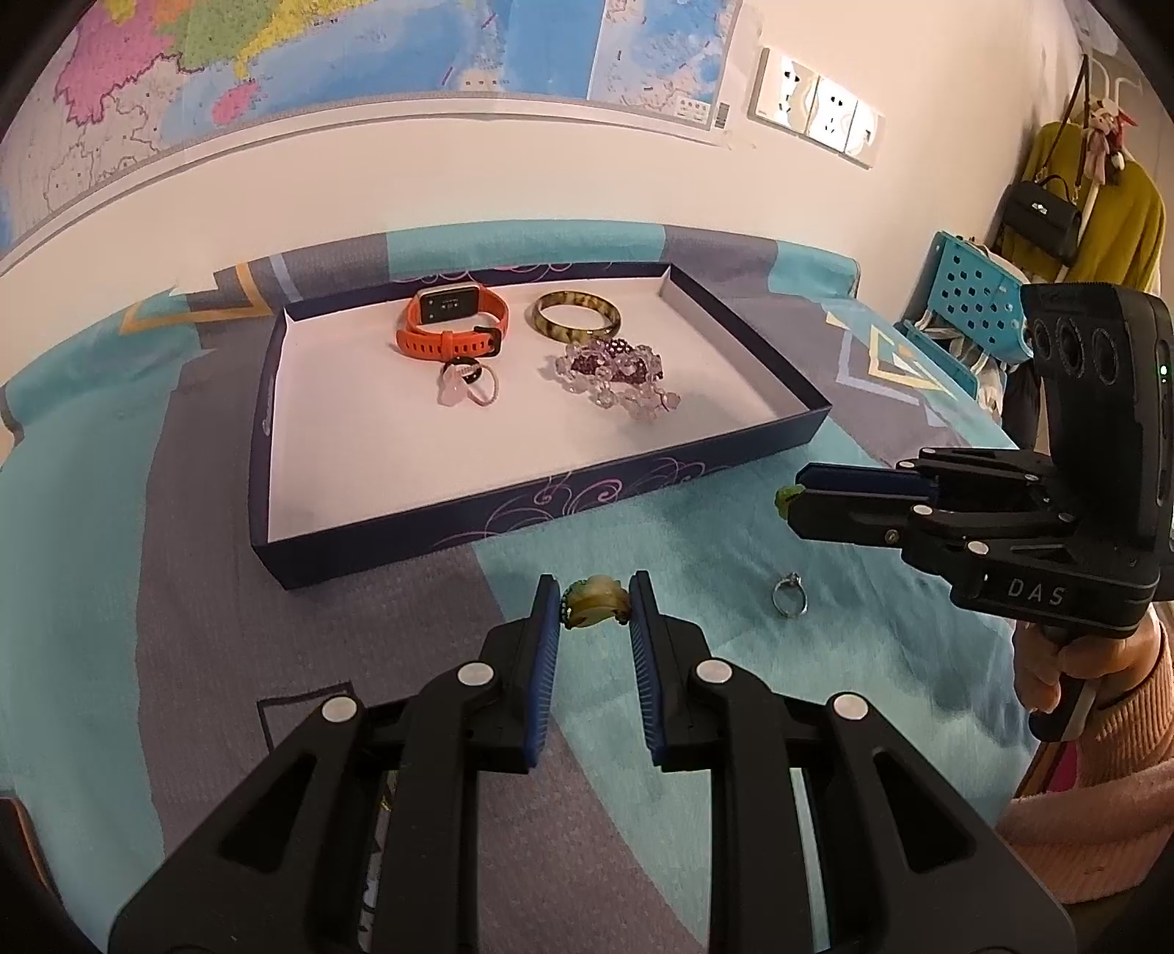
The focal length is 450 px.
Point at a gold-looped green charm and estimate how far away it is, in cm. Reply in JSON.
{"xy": [593, 601], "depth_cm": 11.8}
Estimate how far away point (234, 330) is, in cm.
25.0
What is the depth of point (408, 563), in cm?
16.6
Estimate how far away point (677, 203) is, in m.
0.386
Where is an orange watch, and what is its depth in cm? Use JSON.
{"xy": [434, 306], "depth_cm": 26.5}
